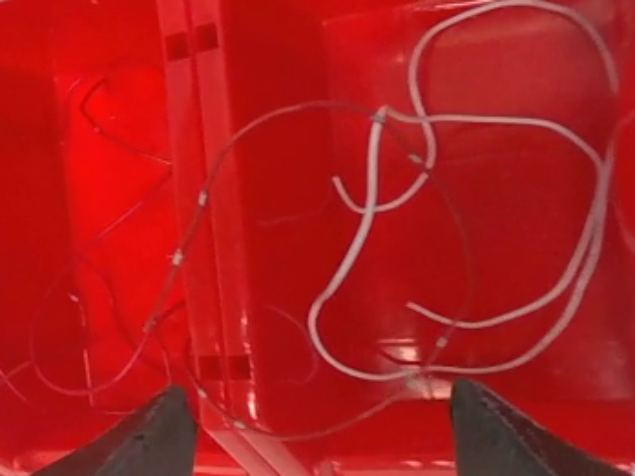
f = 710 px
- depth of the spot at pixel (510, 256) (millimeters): 237
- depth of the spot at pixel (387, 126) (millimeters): 251
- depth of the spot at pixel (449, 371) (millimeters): 243
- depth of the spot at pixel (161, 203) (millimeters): 290
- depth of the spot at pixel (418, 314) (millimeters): 249
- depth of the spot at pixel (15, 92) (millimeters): 286
